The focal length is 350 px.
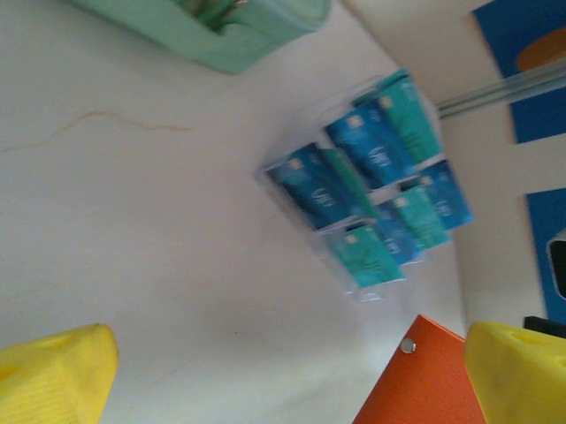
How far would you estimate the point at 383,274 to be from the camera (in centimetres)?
37.3

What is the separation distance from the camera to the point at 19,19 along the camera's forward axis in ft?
0.607

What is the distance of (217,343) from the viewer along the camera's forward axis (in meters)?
0.245

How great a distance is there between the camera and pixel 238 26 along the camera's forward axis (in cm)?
22.7

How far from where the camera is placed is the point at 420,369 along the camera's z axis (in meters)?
0.145

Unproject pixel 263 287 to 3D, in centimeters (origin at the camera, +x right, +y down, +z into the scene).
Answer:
(-1.6, 6.3, 28.8)

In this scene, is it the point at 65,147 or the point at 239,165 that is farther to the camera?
the point at 239,165

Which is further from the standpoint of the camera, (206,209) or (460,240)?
(460,240)

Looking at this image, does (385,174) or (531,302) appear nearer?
(385,174)

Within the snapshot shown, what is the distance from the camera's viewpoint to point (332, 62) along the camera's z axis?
0.442 metres

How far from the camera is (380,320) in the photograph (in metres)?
0.428

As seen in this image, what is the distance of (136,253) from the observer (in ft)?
0.698

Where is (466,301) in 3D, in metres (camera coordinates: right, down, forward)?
(0.395, 0.195, 0.745)

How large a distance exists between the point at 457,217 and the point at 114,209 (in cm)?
33.7

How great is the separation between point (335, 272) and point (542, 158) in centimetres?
60.4

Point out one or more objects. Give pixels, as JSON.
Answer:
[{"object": "teal-blue credit cards", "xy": [372, 189]}]

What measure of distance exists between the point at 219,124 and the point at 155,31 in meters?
0.084

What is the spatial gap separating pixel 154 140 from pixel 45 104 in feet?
0.210
